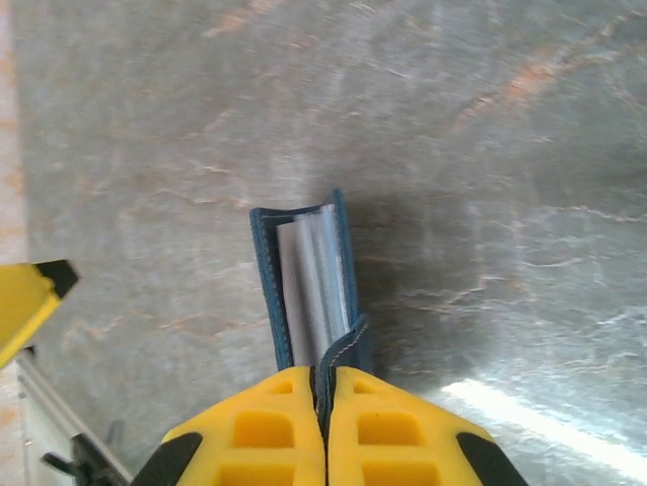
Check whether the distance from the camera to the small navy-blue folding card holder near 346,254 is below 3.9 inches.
Nope.
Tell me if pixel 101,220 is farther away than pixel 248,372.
Yep.
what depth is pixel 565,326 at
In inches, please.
5.4 inches.
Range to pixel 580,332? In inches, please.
5.3 inches.
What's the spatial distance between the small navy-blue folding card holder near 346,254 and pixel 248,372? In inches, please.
5.8 inches.
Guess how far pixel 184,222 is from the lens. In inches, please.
10.8 inches.
